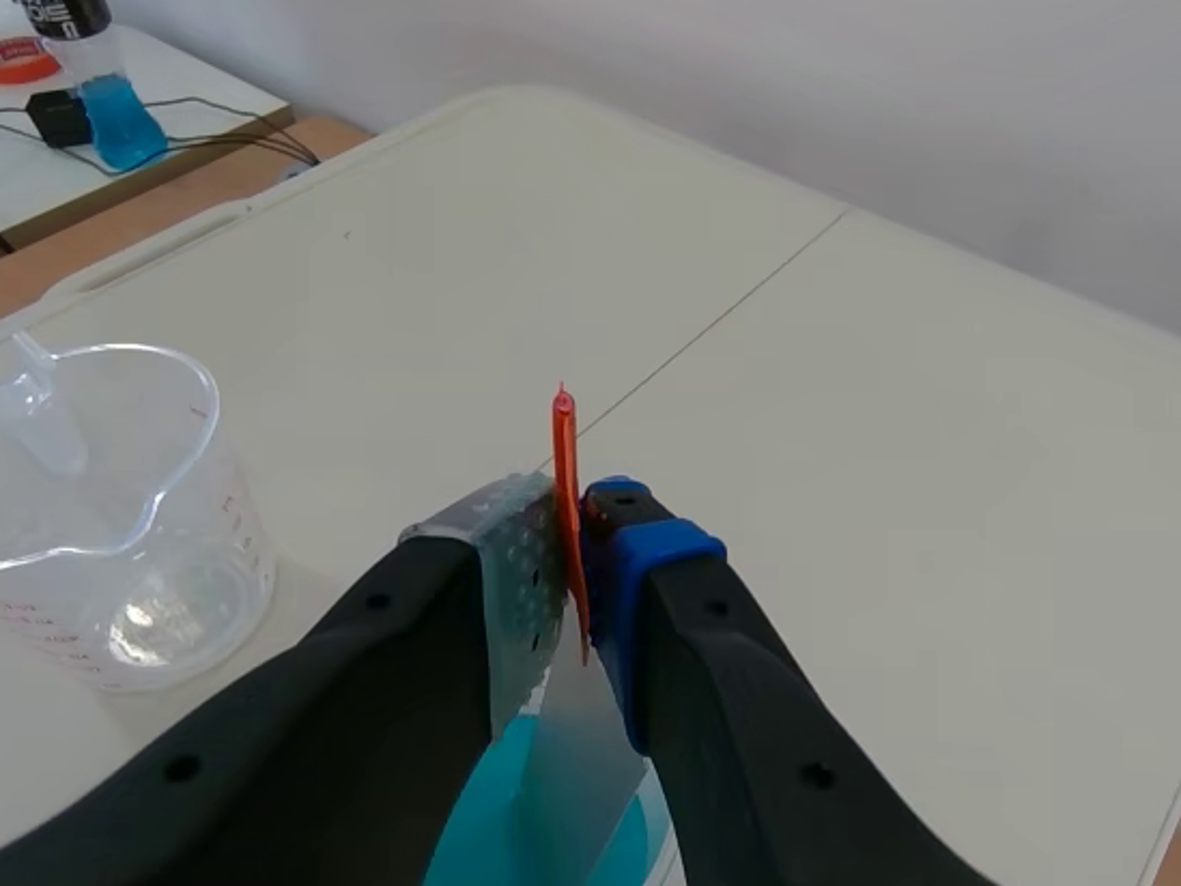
Not the length, the width: how wide is the blue liquid at (127,138) in mm?

Probably around 59 mm.

Checking: how far is the blue liquid at (127,138) from my camera right now in mm?

About 874 mm from the camera.

